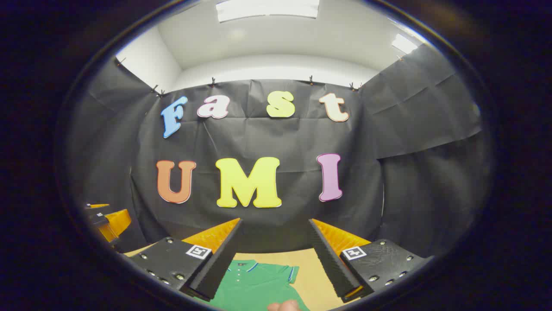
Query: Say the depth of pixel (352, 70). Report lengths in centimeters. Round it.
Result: 131 centimeters.
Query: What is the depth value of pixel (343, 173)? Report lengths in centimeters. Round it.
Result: 80 centimeters.
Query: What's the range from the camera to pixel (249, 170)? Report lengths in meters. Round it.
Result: 0.77 meters.
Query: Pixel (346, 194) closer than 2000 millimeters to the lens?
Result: Yes.
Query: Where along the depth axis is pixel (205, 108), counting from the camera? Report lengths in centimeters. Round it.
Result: 87 centimeters.
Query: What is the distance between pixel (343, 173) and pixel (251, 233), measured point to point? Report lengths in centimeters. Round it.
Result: 69 centimeters.
